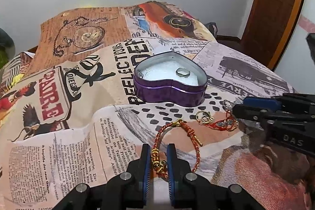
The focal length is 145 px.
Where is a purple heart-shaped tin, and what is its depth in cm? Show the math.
Position in the image: (171, 94)
Edge pixels: (133, 73), (207, 82)
Span in the image = √((207 − 133)² + (82 − 73)²) = 75 px
Real span ≈ 9.7 cm
Distance from the camera = focal length × real span ÷ span in the image = 145 × 9.7 ÷ 75 = 18.8 cm
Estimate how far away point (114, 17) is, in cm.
50.7
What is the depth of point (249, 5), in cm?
131.3
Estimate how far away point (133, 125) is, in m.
0.160
